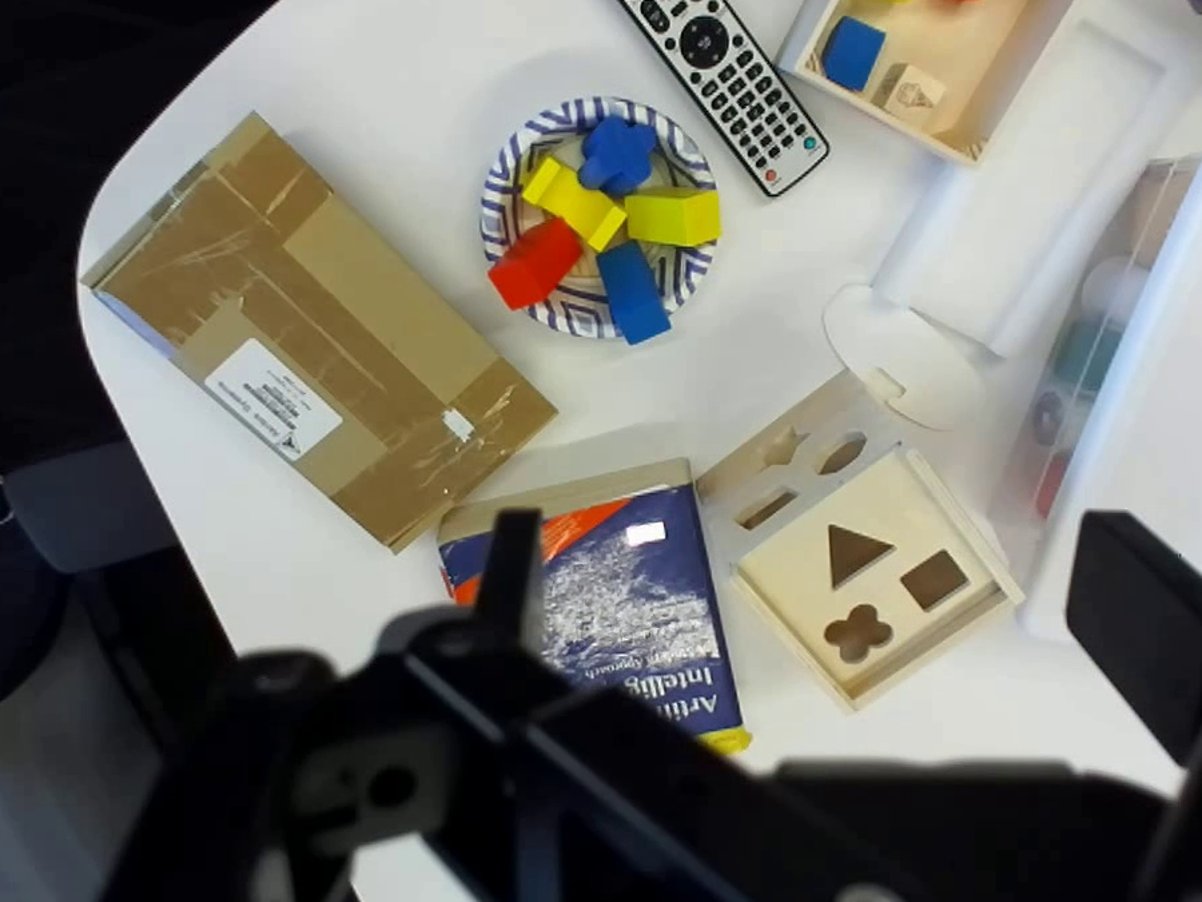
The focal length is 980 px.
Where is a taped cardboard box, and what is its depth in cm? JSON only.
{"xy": [253, 277], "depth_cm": 59.2}
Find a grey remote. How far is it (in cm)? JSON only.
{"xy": [680, 10], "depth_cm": 58.7}
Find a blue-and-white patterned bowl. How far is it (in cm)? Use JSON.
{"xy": [573, 310], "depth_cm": 64.7}
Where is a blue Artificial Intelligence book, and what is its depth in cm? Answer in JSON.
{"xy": [632, 602], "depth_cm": 73.0}
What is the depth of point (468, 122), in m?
0.623
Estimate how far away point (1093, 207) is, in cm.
66.1
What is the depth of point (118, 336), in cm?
66.1
